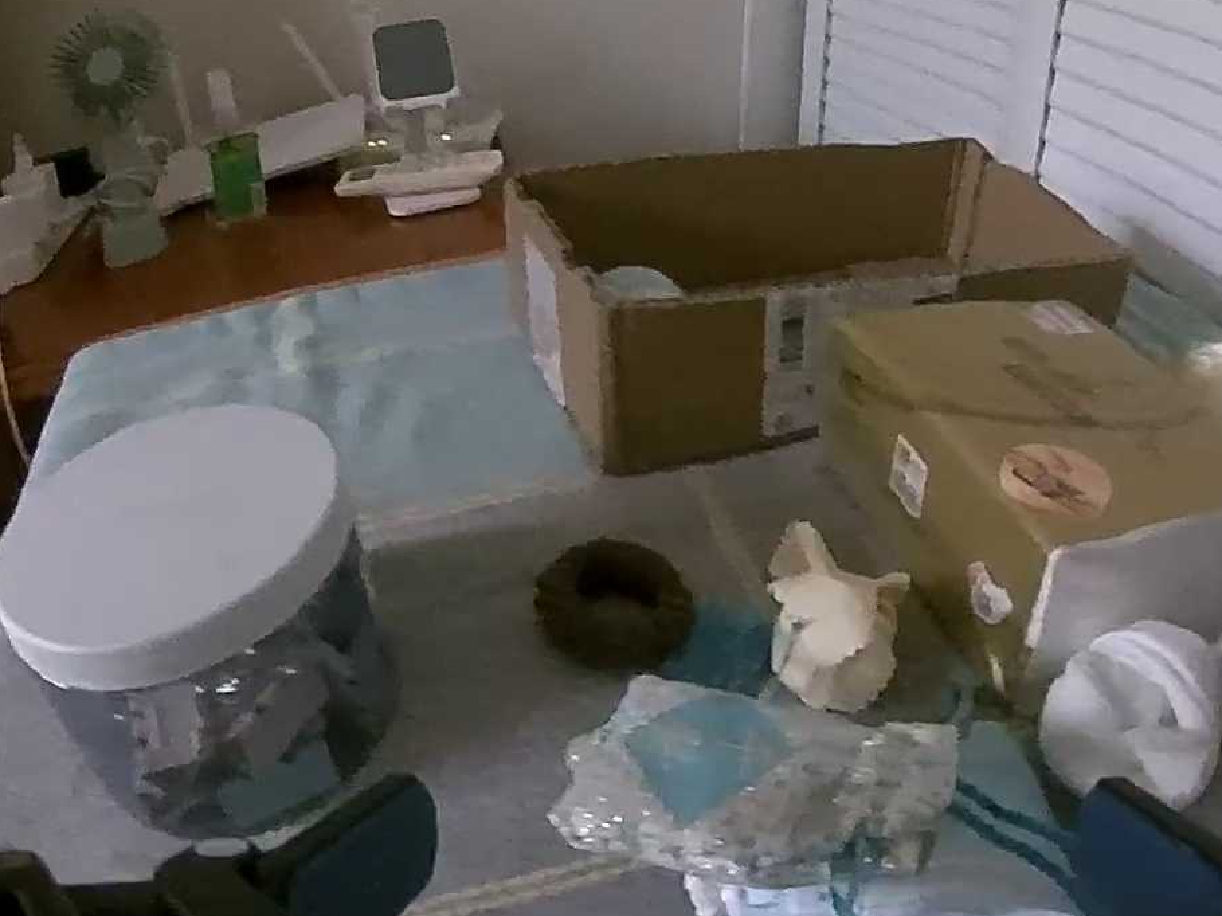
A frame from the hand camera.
Suppose the camera faces due south. Is the small white plush toy at (x=833, y=650) on the west or east side of the white lid at (x=176, y=540)? Return JSON.
=> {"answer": "west"}
When shrinking the frame from the right edge only, which survives the crop longest, the white lid at (x=176, y=540) or the brown scrunchie at (x=617, y=607)? Return JSON.
=> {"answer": "the white lid"}
If this photo were flipped top-to-bottom, would the small white plush toy at (x=833, y=650) appear to the right or left of the brown scrunchie at (x=617, y=607)? Return JSON.
=> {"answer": "right"}
